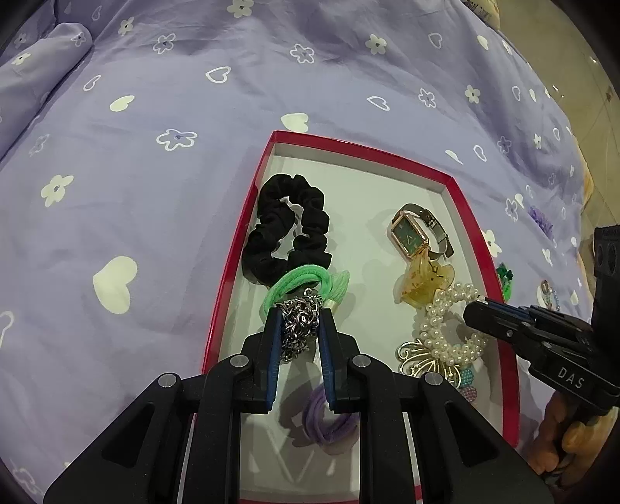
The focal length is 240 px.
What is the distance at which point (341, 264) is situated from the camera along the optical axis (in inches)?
6.82

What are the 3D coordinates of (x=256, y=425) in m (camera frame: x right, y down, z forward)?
(-0.023, 0.092, 0.105)

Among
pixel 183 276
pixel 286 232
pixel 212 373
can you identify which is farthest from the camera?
pixel 286 232

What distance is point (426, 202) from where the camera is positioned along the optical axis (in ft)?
0.77

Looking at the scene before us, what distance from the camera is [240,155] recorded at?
212 millimetres

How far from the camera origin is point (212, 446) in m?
0.04

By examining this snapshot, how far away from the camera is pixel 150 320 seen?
0.397 ft

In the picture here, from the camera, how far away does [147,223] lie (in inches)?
5.94

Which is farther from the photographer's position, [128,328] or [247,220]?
[247,220]

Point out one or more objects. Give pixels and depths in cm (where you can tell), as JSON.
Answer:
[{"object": "purple hair tie", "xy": [328, 422]}, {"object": "red-rimmed box", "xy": [232, 256], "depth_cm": 13.4}, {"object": "black scrunchie", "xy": [289, 228], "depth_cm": 16.9}, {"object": "bunched silver chain", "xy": [301, 328]}, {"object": "green hair tie", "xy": [299, 281]}]

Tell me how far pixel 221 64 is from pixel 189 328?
355 mm

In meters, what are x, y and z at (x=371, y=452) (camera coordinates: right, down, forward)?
(0.018, 0.049, 0.043)

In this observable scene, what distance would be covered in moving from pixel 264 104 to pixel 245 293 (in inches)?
9.75

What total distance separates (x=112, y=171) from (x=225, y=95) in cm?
17.4

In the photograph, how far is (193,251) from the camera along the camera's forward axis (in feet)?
0.50

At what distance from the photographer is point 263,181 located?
0.20 metres

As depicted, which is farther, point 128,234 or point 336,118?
point 336,118

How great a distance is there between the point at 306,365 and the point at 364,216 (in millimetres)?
136
